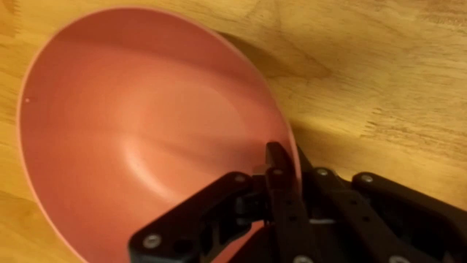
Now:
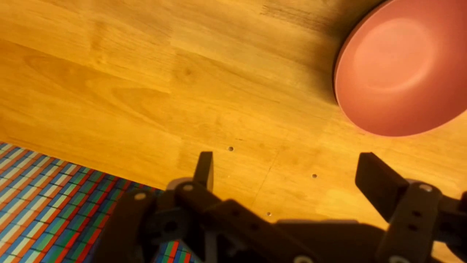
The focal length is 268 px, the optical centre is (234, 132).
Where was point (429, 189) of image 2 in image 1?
on the gripper
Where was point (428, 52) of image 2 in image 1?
out of view
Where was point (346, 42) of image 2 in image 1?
out of view
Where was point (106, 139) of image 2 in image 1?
out of view
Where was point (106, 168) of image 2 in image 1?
out of view
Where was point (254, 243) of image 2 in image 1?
on the gripper
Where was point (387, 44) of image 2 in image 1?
out of view
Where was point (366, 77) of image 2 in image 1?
out of view
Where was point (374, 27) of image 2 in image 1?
out of view
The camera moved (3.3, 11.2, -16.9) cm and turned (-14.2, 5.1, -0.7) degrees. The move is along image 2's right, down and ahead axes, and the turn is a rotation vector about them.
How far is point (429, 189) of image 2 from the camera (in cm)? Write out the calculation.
Match in image 1: it moves with the camera, so can't triangulate
Depth by eye ≈ 11.4 cm
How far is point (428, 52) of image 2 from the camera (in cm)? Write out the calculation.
Match in image 1: out of view, so can't triangulate
Depth by eye ≈ 34.5 cm
